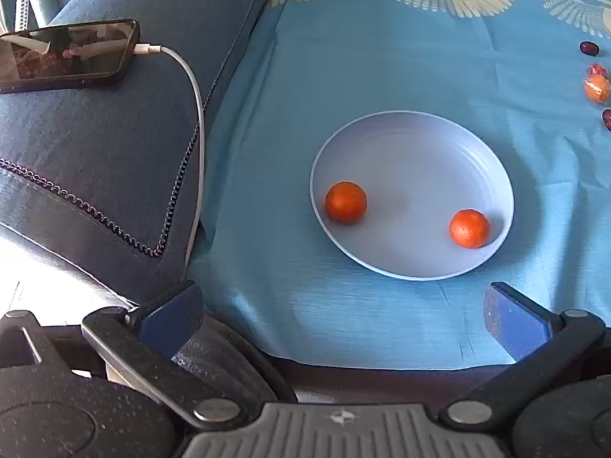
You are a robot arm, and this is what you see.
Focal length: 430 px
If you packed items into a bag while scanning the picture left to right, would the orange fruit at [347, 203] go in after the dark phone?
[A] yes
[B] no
A
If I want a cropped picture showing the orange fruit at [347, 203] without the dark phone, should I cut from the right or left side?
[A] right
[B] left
B
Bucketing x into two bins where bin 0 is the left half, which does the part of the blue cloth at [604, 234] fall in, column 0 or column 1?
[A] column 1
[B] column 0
A
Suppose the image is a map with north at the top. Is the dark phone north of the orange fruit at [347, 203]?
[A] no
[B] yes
B
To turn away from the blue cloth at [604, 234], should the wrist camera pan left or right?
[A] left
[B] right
A
